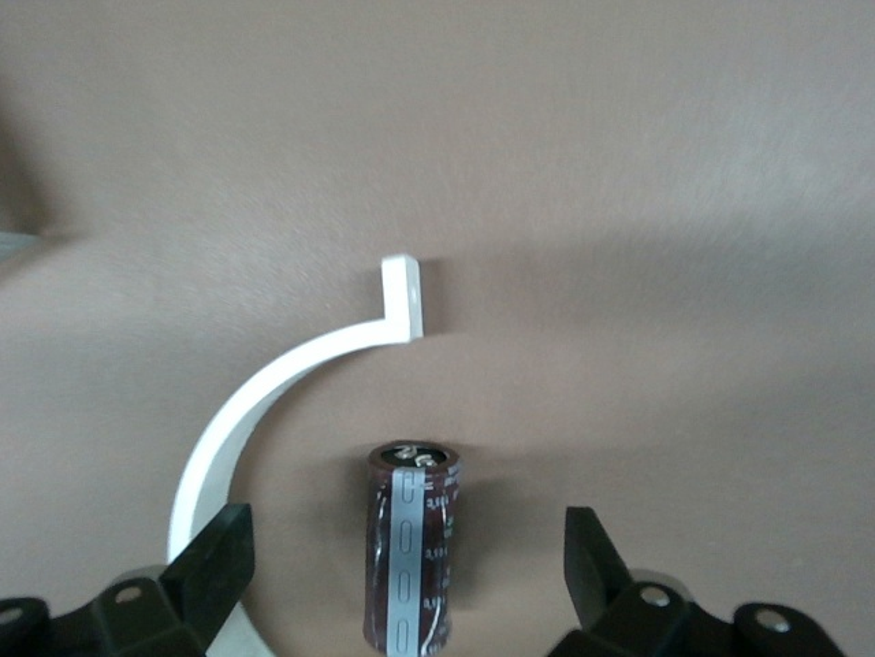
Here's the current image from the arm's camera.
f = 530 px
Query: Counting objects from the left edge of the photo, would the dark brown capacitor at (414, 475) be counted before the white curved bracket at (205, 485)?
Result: no
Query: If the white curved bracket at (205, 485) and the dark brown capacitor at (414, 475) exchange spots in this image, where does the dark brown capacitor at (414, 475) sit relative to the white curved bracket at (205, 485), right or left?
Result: left
